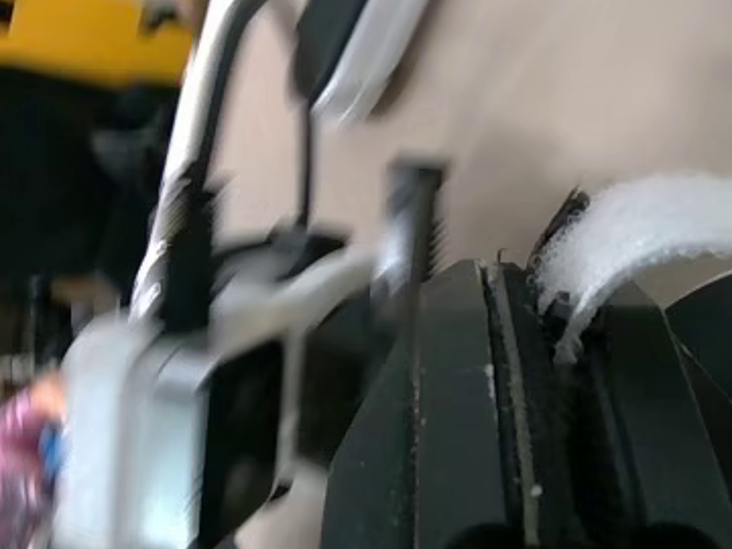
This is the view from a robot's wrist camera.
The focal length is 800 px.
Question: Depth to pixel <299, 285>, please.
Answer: 0.213 meters

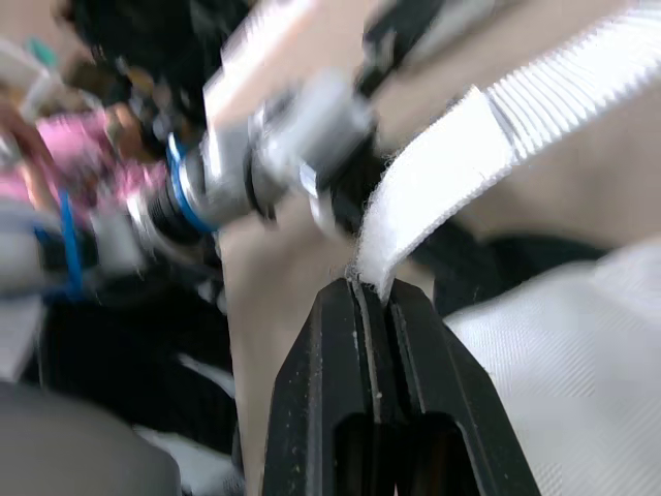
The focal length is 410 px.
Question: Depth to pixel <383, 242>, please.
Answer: 0.078 meters

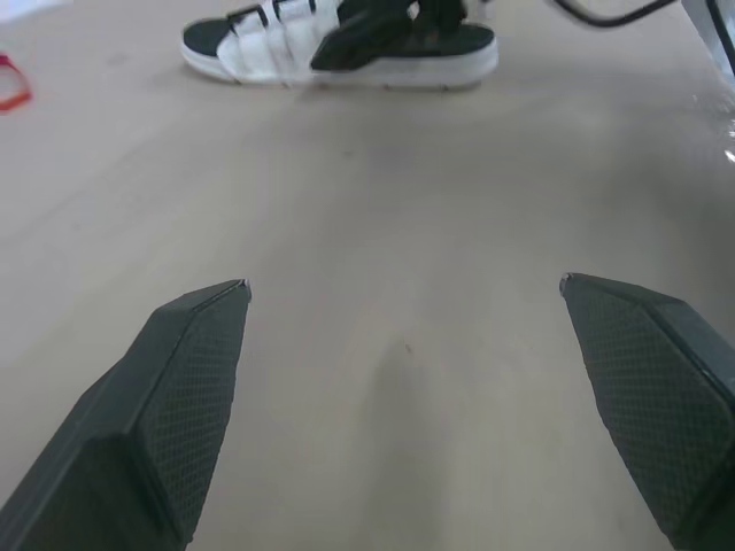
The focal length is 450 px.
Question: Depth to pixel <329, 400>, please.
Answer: 0.161 meters

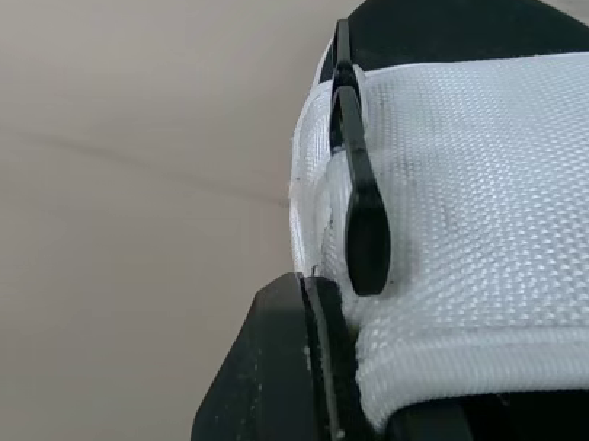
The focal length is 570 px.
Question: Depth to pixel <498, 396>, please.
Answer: 0.060 meters

